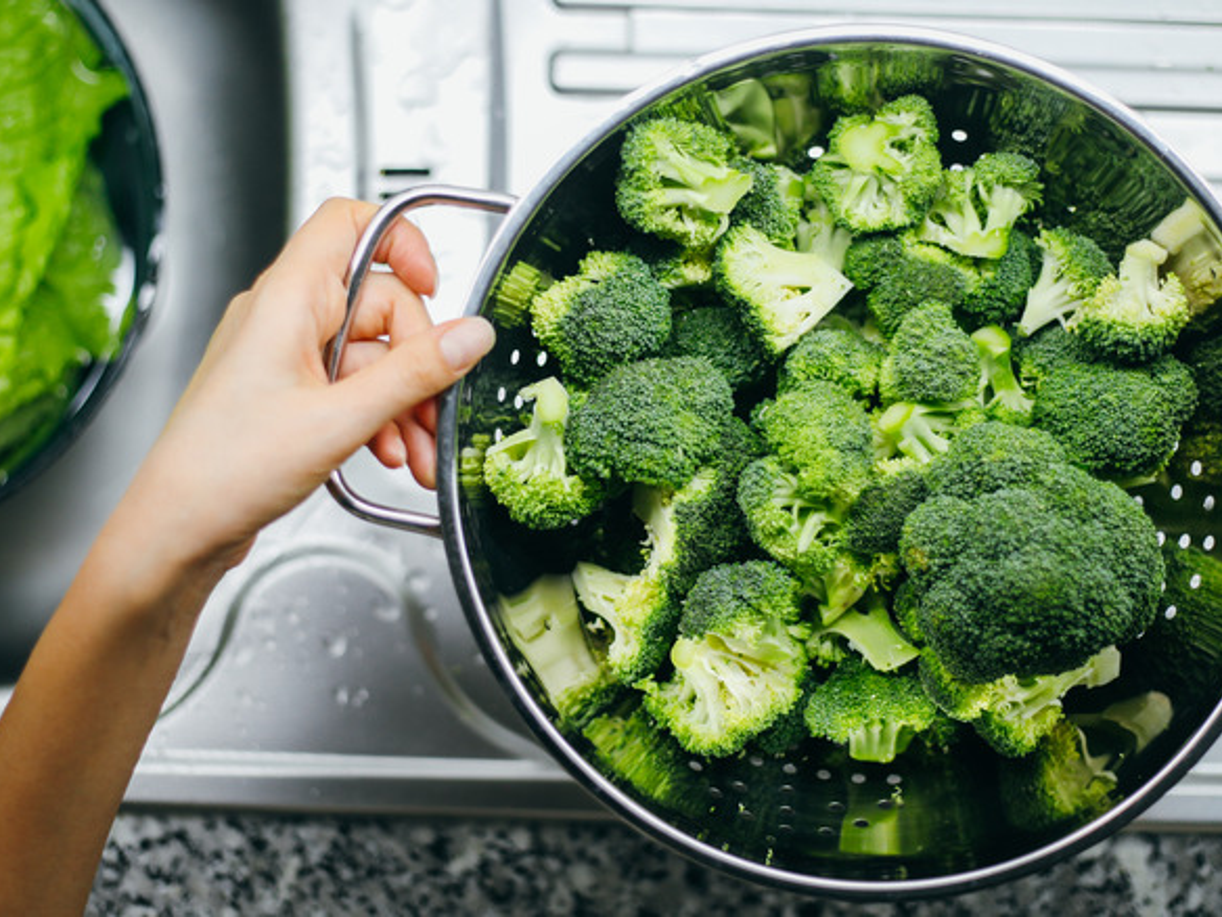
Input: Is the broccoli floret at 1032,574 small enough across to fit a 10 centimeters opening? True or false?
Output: True.
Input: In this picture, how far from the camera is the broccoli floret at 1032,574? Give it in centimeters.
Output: 36.3 centimeters.
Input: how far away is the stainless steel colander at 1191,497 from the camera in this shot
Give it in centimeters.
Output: 42.2 centimeters.
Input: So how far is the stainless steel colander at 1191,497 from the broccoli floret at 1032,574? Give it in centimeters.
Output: 9.3 centimeters.
